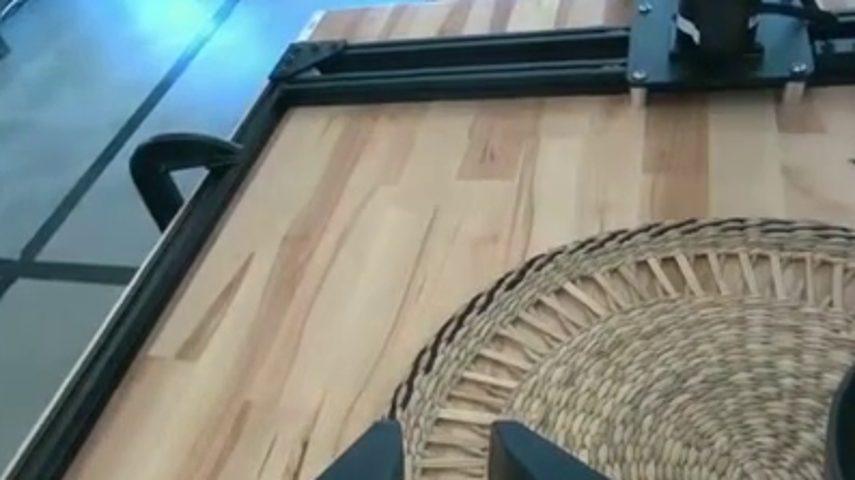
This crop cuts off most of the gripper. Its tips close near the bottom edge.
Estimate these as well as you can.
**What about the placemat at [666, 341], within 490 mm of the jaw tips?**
yes

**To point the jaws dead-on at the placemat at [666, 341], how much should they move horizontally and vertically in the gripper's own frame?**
right 144 mm, down 79 mm

